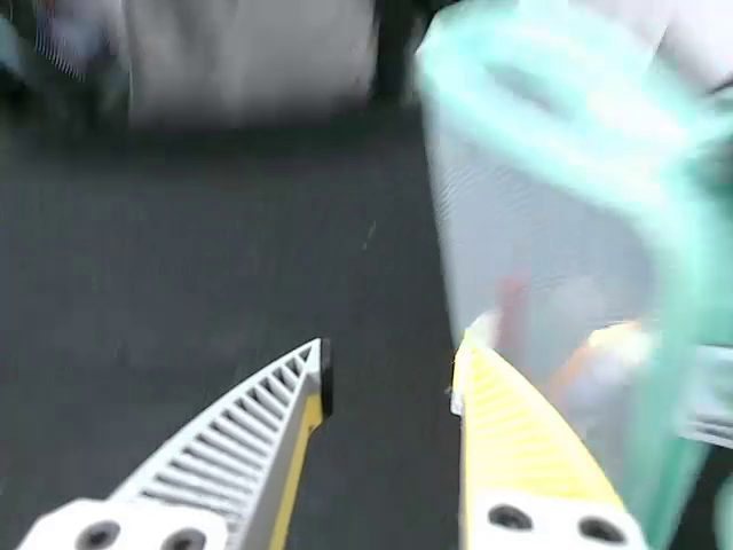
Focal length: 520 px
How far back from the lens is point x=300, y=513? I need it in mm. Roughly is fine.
278 millimetres

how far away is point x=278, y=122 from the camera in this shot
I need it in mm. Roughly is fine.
537 millimetres

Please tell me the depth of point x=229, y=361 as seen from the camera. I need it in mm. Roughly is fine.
346 millimetres

